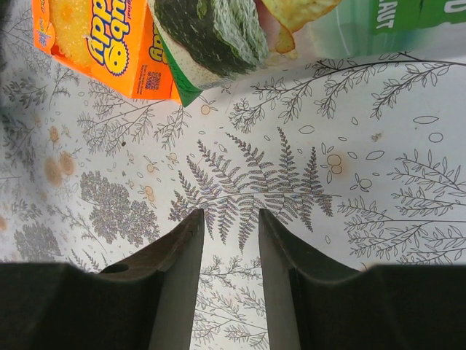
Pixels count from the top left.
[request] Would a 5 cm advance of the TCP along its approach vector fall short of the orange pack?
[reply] Yes
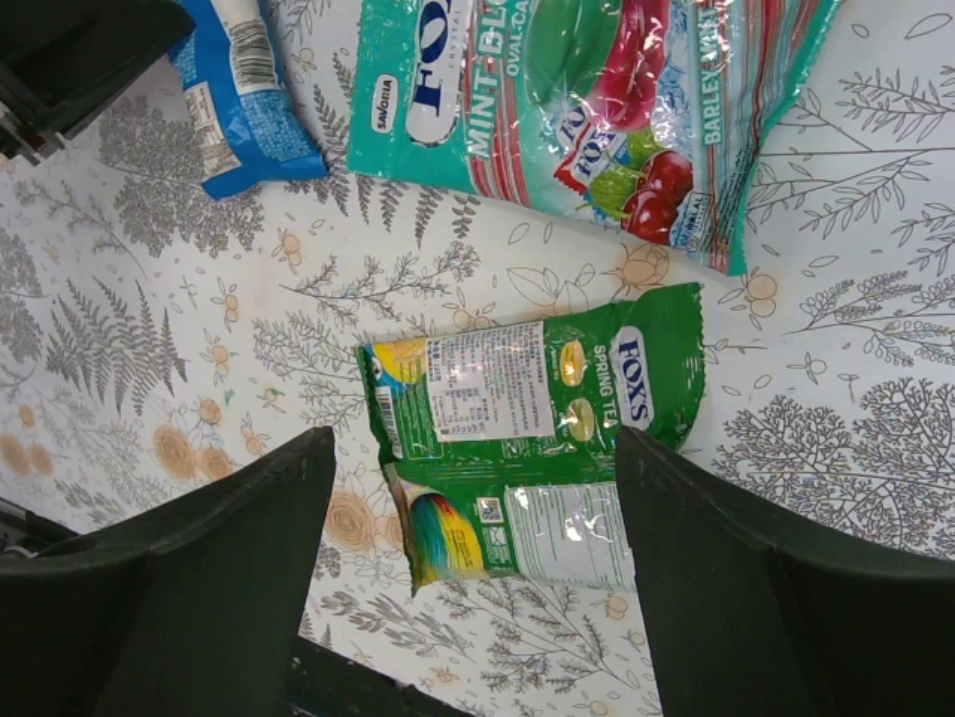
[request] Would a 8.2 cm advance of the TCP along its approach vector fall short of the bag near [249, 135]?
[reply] Yes
